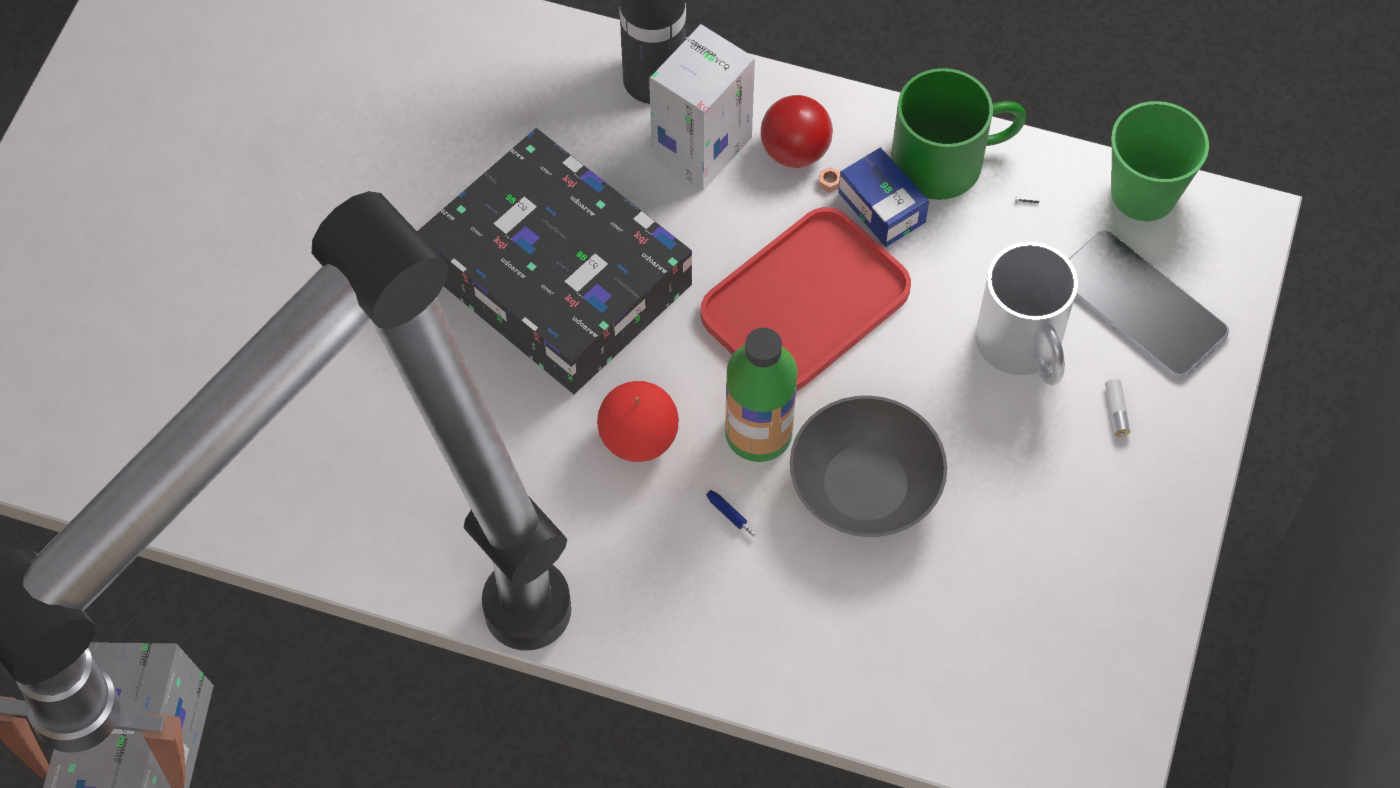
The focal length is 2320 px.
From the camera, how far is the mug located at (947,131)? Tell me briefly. Close to 217 cm.
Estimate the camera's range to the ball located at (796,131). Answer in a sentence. I'd say 210 cm.
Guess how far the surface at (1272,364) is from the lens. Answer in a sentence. It's about 285 cm away.
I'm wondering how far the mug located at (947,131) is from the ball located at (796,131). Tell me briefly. Close to 16 cm.
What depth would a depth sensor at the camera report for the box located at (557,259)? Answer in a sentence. It's roughly 204 cm from the lens.
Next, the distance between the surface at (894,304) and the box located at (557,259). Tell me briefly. Straight line: 30 cm.
